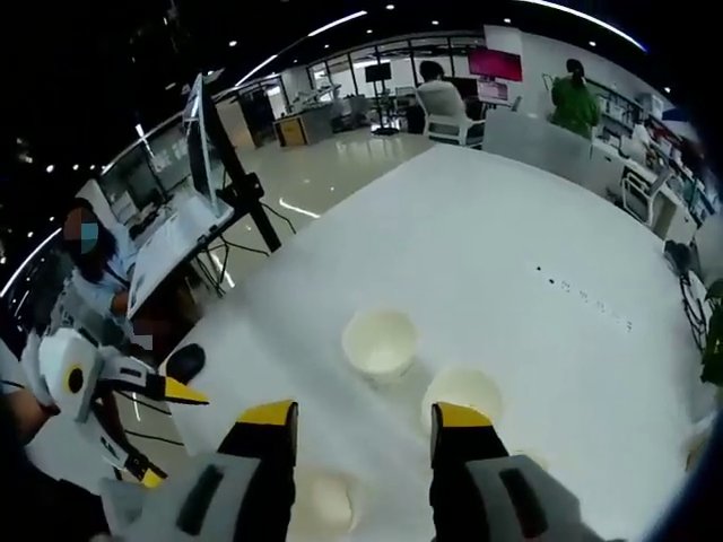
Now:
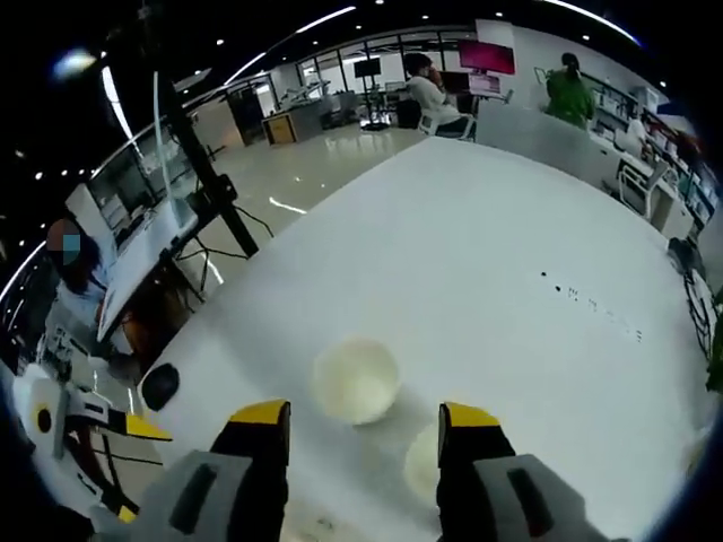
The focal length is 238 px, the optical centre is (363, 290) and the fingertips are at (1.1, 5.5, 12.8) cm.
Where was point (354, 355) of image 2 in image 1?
[379, 319]
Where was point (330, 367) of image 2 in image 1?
[359, 330]
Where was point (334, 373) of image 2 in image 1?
[362, 334]
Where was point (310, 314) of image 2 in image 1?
[333, 299]
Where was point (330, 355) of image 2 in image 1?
[359, 320]
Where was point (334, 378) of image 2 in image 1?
[362, 338]
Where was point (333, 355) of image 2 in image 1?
[362, 320]
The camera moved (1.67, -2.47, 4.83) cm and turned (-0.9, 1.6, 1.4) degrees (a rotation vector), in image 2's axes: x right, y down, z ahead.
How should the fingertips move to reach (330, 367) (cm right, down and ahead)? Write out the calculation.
Match in image 1: (359, 330)
Lens distortion: small
Corrected for the turn = (359, 330) rotated by (0.9, -1.6, -1.4) degrees = (353, 326)
Disparity in y = 326 − 367 = -41 px
Pixels from centre = 326 − 290 = 36 px
Depth = (focal length × move down − pixels from centre × move ahead) ÷ disparity = (238 × (-2.47) − 36 × 4.83) ÷ (-41) = (-587.86 − 173.88) ÷ (-41) = -761.74 ÷ (-41) = 18.6 cm
Right of the camera ≈ -2.7 cm
Down from the camera ≈ 6.3 cm
Offset = (right, down, depth) − fingertips = (-2.7, 6.3, 18.6) − (1.1, 5.5, 12.8) = (-3.8, 0.8, 5.8) cm
Between the fingers? no
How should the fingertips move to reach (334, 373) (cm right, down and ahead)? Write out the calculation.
Match in image 1: (362, 334)
Lens distortion: too large to triangulate
Depth ≈ 18.4 cm
Right of the camera ≈ -2.3 cm
Down from the camera ≈ 6.7 cm
Offset = (right, down, depth) − fingertips = (-2.3, 6.7, 18.4) − (1.1, 5.5, 12.8) = (-3.4, 1.2, 5.6) cm
Between the fingers? no
